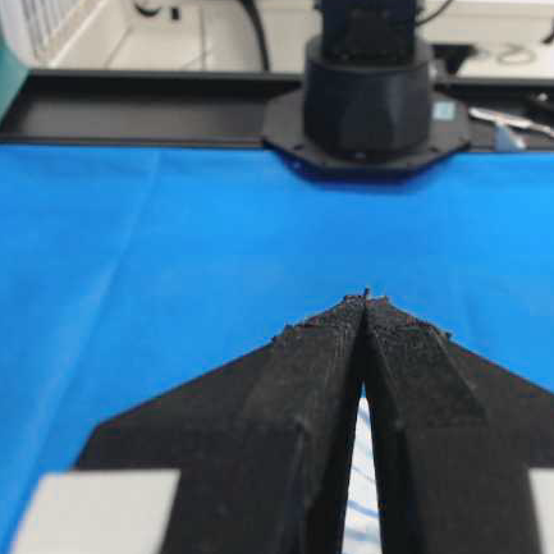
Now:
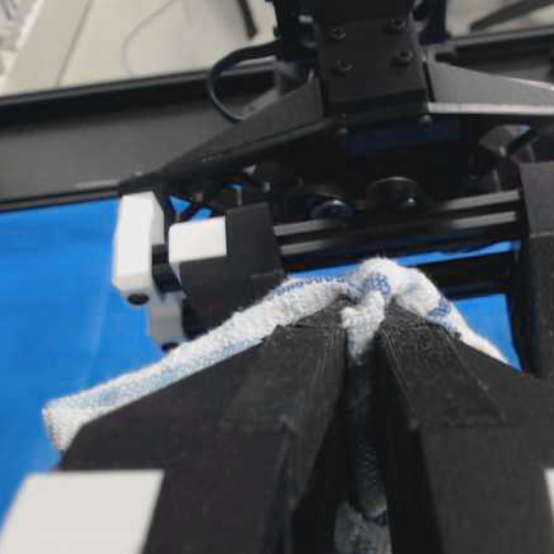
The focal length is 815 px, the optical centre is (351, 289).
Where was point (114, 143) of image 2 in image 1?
[151, 116]
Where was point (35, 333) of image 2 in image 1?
[72, 231]
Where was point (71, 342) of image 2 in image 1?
[103, 240]
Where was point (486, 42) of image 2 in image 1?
[477, 84]
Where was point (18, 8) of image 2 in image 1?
[45, 49]
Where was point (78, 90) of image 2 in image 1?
[125, 73]
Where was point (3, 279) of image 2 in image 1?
[48, 193]
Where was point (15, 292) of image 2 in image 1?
[58, 203]
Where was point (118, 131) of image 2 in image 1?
[155, 108]
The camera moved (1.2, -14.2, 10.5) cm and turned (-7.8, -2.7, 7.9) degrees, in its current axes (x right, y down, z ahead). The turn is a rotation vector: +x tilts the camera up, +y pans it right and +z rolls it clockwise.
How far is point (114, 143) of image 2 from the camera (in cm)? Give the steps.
Match in image 1: (151, 116)
Lens distortion: small
With the camera's turn undone = (151, 116) rotated by (7.8, 2.7, -7.9) degrees = (155, 27)
Parallax in y = 27 - 143 = -116 px
Pixels from centre = 27 - 289 = -262 px
Depth = (focal length × move down - pixels from centre × move ahead) / parallax = (815 × (-14.2) - (-262) × 10.5) / (-116) = (-11573 - (-2751)) / (-116) = -8822 / (-116) = 76.1 cm
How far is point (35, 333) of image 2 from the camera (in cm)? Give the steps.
Match in image 1: (72, 231)
Lens distortion: small
With the camera's turn undone = (72, 231) rotated by (7.8, 2.7, -7.9) degrees = (97, 156)
Parallax in y = 156 - 333 = -177 px
Pixels from centre = 156 - 289 = -133 px
Depth = (focal length × move down - pixels from centre × move ahead) / parallax = (815 × (-14.2) - (-133) × 10.5) / (-177) = (-11573 - (-1396.5)) / (-177) = -10176.5 / (-177) = 57.5 cm
